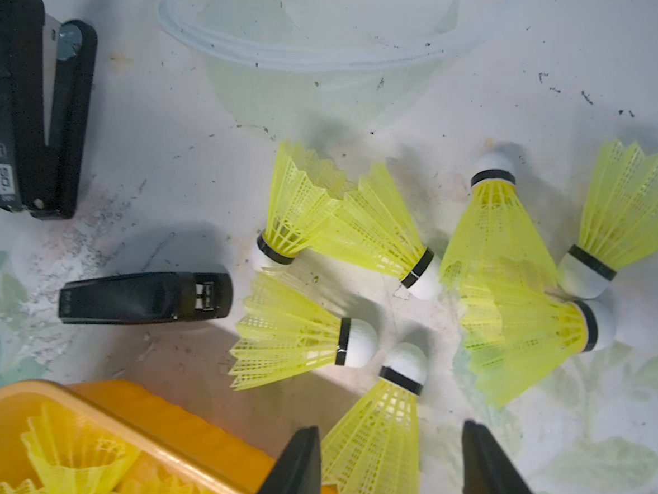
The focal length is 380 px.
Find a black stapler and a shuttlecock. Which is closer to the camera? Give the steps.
Black stapler: at (34, 52), depth ≈ 26.5 cm
Shuttlecock: at (370, 450), depth ≈ 20.7 cm
Comparison: 20.7 < 26.5
Closer: shuttlecock
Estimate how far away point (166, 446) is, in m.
0.186
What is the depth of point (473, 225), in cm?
21.6
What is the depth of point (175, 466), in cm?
18.0
